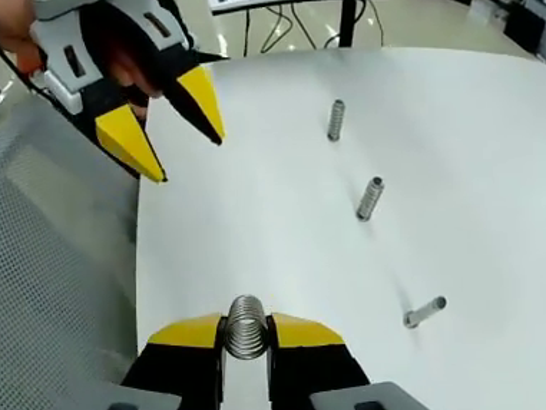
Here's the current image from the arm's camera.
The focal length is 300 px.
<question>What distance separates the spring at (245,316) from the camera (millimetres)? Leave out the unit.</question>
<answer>120</answer>
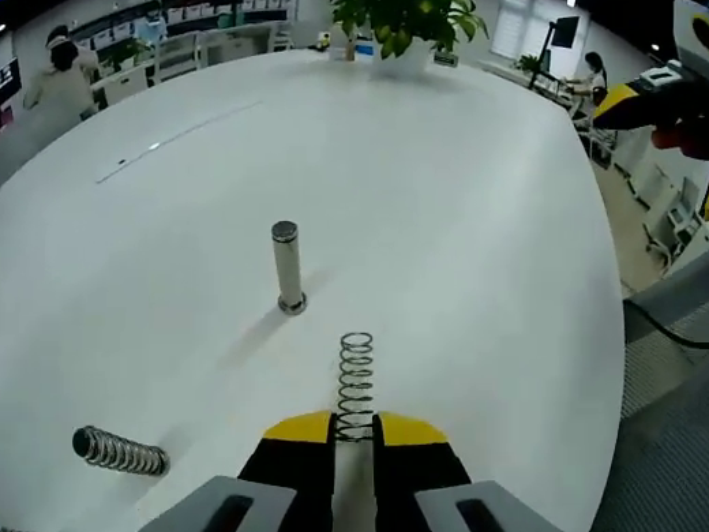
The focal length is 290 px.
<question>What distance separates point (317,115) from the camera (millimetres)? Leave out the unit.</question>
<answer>371</answer>
